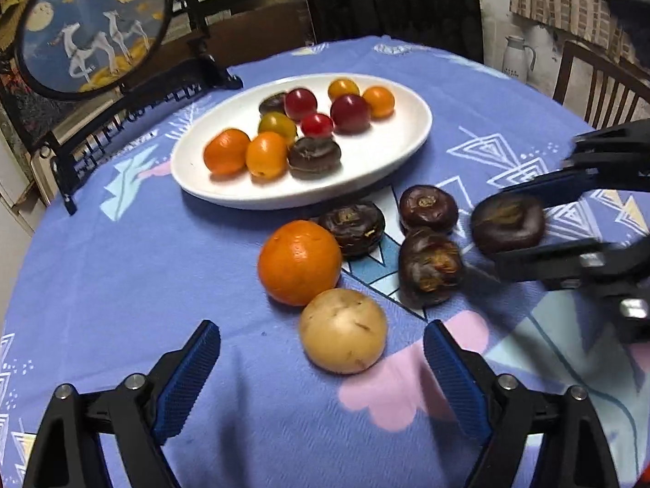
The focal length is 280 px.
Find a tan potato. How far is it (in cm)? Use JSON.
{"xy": [343, 327], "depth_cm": 11.5}
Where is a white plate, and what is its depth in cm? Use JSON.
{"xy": [371, 153], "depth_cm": 23.3}
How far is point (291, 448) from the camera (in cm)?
10.9
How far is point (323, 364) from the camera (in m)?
0.118
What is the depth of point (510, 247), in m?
0.104
